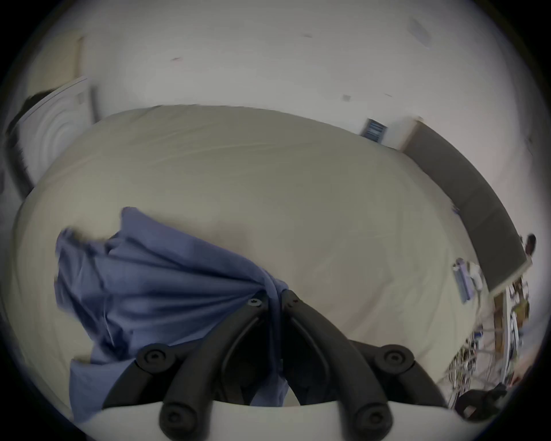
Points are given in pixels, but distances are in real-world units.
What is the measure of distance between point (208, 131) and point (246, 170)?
0.752 ft

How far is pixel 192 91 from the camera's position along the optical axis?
0.598 m

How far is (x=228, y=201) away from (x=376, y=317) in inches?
11.62

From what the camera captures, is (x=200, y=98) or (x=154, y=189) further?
(x=200, y=98)

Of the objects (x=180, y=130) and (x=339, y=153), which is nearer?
(x=180, y=130)

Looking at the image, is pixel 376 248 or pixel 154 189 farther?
pixel 376 248

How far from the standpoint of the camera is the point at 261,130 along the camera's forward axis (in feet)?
1.552

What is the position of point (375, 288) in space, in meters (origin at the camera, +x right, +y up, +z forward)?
(0.160, -0.109, 0.218)

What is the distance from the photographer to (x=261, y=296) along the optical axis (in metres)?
0.099

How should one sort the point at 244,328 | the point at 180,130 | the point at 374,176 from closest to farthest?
the point at 244,328 → the point at 180,130 → the point at 374,176

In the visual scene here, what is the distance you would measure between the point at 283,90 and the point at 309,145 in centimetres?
51.5

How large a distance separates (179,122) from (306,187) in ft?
1.634

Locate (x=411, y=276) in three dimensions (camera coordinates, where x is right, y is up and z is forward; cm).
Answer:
(28.3, -11.5, 25.0)

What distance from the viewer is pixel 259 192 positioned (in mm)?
284

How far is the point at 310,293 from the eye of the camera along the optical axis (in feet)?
0.637

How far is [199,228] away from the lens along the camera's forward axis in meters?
0.212

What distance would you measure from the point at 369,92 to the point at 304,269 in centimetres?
112.1

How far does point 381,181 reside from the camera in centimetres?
45.8

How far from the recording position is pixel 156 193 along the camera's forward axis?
0.228 m

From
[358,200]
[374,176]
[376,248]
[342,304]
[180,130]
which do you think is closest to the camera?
[342,304]

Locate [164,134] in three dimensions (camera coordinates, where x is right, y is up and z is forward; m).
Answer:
(-0.326, 0.253, 0.362)

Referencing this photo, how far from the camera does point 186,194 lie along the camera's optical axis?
242 millimetres

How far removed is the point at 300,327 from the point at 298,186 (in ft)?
0.923
